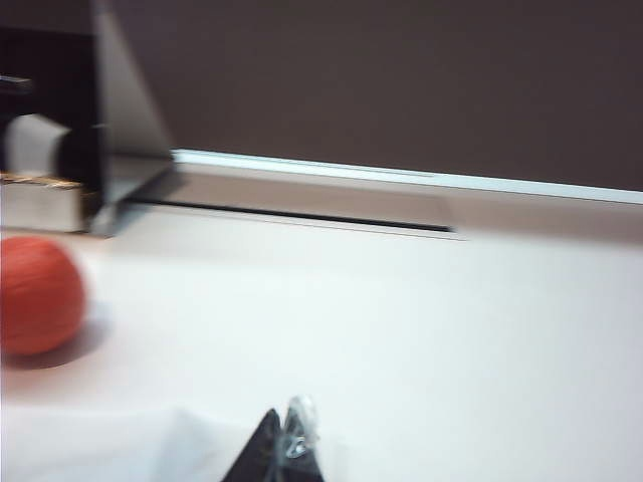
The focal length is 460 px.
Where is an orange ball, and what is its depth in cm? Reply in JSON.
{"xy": [38, 294], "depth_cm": 26.9}
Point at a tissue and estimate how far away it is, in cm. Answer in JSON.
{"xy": [121, 447], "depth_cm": 24.3}
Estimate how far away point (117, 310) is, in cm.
34.5
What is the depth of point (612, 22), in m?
0.511
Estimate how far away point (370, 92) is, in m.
0.565
